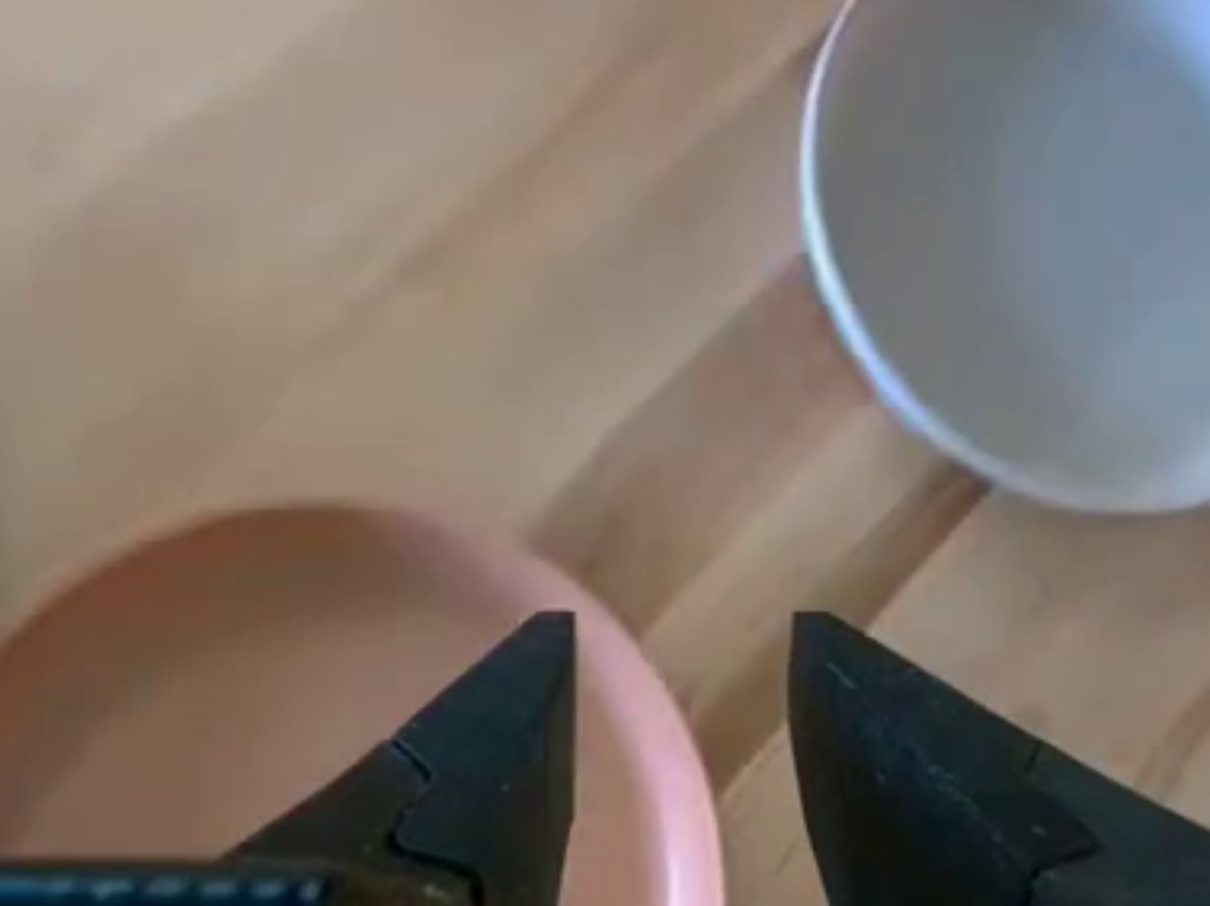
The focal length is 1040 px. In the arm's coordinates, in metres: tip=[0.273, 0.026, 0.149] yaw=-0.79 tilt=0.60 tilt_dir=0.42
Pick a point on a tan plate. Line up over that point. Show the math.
Tan plate: at (193, 683)
Spot straight below the gripper: (500, 682)
Gap right in the picture ≈ -0.074 m
Gap up in the picture ≈ 0.000 m
Picture right, in the arm's axes = (cos(yaw), sin(yaw)) = (cos(-0.79), sin(-0.79)) = (0.704, -0.710)
Picture up, in the arm's axes = (-sin(yaw), cos(yaw)) = (0.710, 0.704)
Move = gap right × picture right + gap up × picture up = -0.074 × (0.704, -0.710) + 0.000 × (0.710, 0.704) = (-0.052, 0.053) m
Target = tip + move = (0.273, 0.026) + (-0.052, 0.053) = (0.221, 0.079) m
Distance to move = √((-0.052)² + 0.053²) = 0.074 m
Lined up before moving (within 0.02 m)? 0.074 ≥ 0.02, so no
